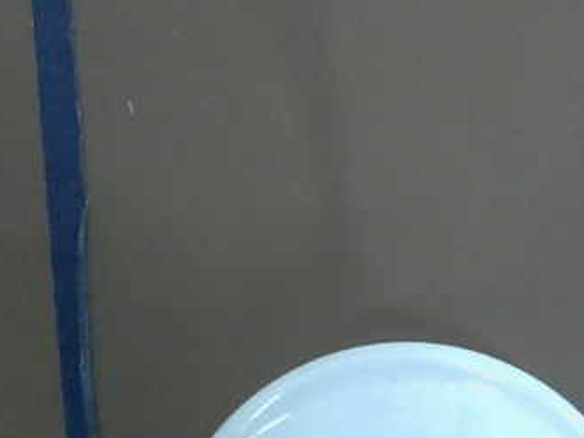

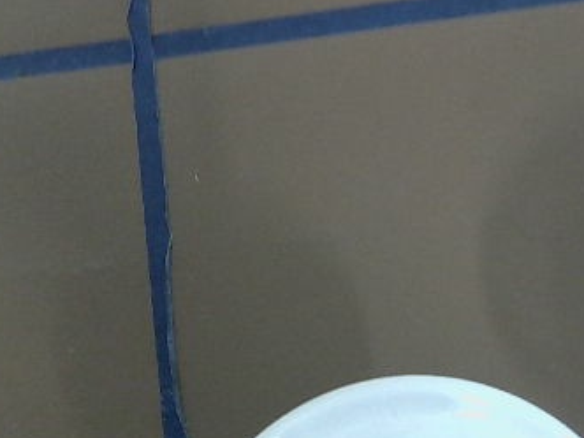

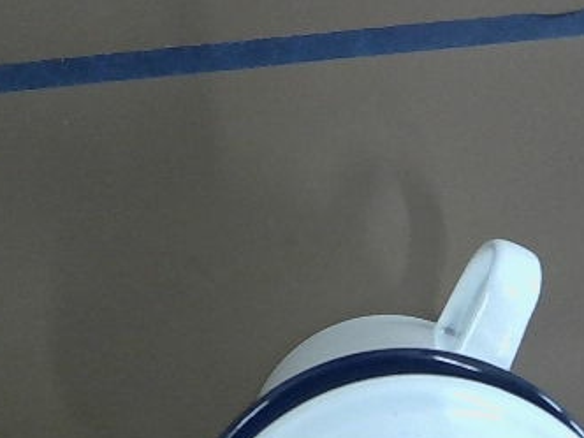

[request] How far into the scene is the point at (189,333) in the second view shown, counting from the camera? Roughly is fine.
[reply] 12 inches.
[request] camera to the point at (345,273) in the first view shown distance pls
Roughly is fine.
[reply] 8 inches.
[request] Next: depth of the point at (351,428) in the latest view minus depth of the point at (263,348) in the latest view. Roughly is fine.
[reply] -5 inches.
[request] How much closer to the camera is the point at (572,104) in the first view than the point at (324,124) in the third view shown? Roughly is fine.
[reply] 4 inches.
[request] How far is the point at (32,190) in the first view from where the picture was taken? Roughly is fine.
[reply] 8 inches.
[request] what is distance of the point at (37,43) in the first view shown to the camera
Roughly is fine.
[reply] 8 inches.
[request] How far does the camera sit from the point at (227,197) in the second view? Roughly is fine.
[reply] 12 inches.
